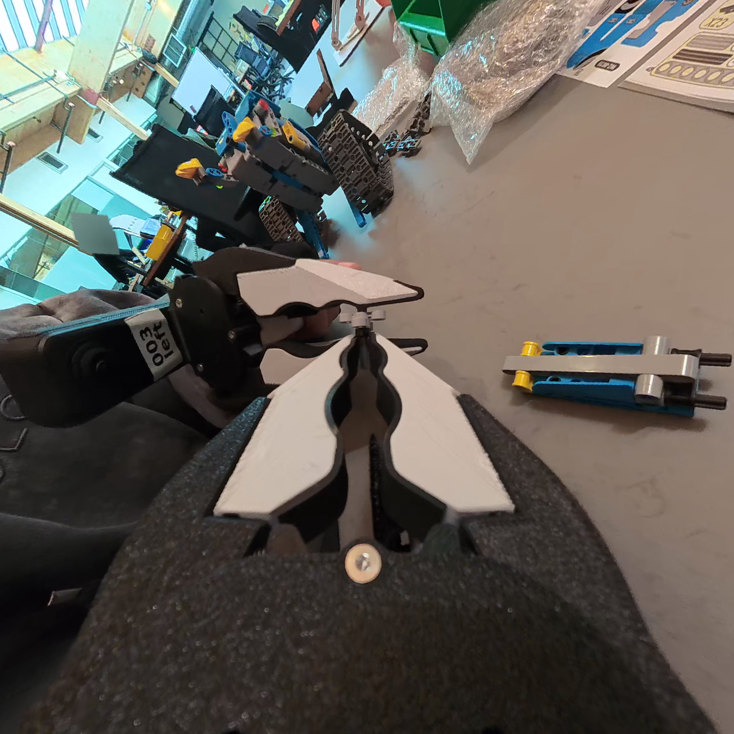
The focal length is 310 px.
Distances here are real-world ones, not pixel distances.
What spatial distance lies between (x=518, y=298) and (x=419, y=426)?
144mm

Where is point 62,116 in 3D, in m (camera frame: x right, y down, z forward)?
(-4.836, -3.975, 4.885)

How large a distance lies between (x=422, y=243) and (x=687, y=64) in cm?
17.6

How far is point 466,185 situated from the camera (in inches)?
10.44

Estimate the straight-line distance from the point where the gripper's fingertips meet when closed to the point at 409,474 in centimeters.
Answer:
9.1

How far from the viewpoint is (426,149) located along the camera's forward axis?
0.335 metres

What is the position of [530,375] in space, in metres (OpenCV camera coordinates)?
(0.081, 0.004, 0.153)

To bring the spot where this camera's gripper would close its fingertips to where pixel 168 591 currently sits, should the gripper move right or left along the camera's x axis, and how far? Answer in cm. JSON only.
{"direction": "left", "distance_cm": 3.2}

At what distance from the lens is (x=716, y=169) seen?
0.473 ft

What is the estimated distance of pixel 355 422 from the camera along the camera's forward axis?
24.2 centimetres

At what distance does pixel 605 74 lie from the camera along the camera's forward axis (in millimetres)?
209

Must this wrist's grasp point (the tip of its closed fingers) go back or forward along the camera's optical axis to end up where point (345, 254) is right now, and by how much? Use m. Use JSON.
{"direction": "forward", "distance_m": 0.215}

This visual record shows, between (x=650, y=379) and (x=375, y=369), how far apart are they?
101 mm

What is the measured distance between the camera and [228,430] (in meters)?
0.083

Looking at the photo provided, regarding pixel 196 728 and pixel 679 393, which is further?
pixel 679 393

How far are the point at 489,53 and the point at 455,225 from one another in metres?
0.127

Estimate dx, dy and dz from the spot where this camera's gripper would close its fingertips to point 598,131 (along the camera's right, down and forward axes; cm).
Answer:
(14.9, -13.5, 4.4)

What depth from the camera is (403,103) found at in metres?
0.394

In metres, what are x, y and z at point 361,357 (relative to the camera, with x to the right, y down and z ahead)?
(-0.003, -0.004, 0.141)

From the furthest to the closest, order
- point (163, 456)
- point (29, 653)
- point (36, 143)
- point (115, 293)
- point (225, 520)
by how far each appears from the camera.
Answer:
point (36, 143)
point (115, 293)
point (163, 456)
point (29, 653)
point (225, 520)

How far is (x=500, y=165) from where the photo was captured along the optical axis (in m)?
0.246

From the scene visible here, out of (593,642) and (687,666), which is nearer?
(593,642)

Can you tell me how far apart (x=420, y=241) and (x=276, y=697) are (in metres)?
0.292

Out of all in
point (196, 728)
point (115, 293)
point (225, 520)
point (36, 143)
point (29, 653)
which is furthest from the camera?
point (36, 143)

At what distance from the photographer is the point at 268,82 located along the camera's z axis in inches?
195.78

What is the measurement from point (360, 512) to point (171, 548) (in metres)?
0.164

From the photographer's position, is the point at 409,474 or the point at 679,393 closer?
the point at 409,474
